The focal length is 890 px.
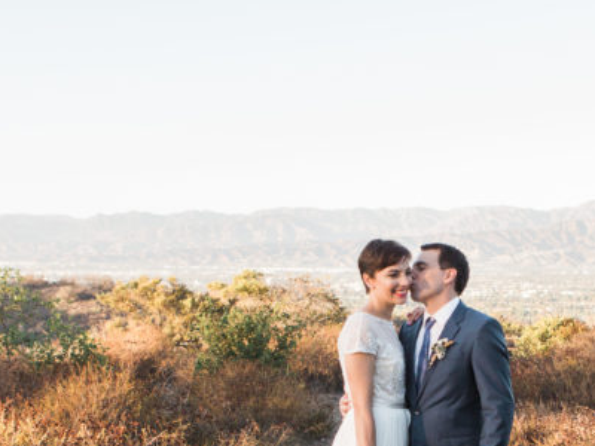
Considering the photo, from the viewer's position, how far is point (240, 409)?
1083cm

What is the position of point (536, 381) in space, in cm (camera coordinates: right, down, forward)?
(328, 217, 1174)

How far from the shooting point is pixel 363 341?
3.88 m

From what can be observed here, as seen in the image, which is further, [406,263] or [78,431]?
[78,431]

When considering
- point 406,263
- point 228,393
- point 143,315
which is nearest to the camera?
point 406,263

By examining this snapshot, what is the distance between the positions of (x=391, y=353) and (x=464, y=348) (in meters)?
0.33

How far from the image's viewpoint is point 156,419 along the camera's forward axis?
9.37m

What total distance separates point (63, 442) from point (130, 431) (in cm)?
175

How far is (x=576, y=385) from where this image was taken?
11.5 metres

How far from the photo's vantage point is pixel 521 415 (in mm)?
10143

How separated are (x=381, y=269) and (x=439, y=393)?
0.63m

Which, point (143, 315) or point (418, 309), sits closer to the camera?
point (418, 309)

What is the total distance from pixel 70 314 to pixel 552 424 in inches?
888

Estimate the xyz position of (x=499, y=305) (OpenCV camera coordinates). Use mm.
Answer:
(11154, 4558, 47950)

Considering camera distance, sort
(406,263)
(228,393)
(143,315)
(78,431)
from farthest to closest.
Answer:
(143,315), (228,393), (78,431), (406,263)

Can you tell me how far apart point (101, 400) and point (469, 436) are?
6216 millimetres

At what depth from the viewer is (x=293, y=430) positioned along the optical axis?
10839 mm

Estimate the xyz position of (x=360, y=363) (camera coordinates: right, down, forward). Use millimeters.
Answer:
(282, 625, 3885)

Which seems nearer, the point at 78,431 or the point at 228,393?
the point at 78,431

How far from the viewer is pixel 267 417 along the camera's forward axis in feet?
35.4

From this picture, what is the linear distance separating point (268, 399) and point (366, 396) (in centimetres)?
741

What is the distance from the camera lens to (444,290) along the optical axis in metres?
4.04

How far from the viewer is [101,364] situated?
11.6 metres
